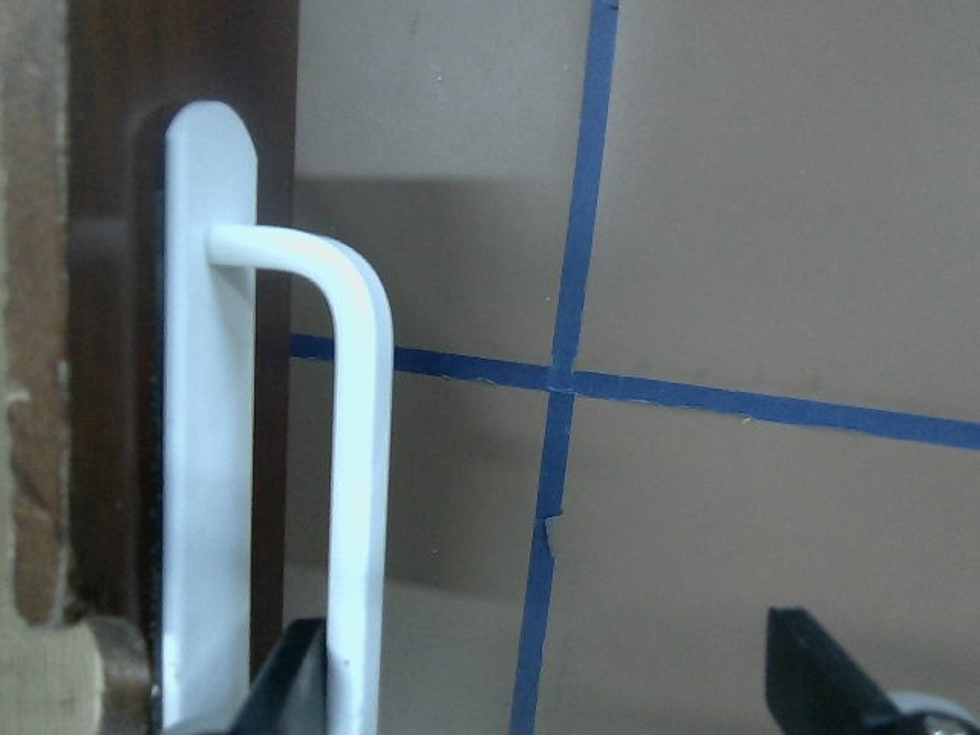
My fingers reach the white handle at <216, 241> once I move 2.5 inches to the left, 3.3 inches up and 0.7 inches back.
